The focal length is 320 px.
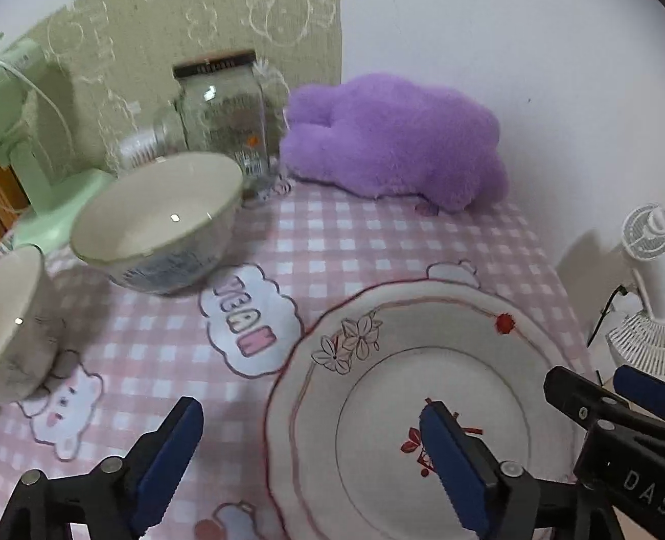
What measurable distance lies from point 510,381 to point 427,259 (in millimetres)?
114

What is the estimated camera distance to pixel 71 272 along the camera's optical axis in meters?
0.23

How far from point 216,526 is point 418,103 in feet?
1.11

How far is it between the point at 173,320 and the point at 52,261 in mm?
200

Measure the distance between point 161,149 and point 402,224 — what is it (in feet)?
0.78

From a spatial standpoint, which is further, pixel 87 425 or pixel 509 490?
pixel 87 425

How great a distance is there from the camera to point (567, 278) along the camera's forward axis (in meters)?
0.50

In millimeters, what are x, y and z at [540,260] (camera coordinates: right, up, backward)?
(197, 16, -252)

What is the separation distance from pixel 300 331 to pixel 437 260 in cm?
12.3

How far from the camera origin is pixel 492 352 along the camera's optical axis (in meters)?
0.17

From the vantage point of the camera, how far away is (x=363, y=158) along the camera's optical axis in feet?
0.87

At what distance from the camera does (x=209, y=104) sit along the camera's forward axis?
0.734ft

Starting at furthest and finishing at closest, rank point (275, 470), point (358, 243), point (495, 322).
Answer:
point (358, 243) > point (495, 322) > point (275, 470)

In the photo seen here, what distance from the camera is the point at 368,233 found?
0.851 feet

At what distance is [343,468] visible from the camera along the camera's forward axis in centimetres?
13.4

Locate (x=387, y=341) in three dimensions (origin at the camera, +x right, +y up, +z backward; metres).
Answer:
(0.031, -0.039, -0.170)

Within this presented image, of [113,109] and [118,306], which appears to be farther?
[113,109]

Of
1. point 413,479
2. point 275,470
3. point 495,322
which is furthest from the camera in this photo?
point 495,322

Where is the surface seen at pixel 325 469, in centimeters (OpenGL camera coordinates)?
(-0.2, -9.0, -12.2)

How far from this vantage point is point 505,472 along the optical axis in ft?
0.20

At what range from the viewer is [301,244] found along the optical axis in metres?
0.25

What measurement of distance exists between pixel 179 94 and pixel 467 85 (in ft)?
0.98
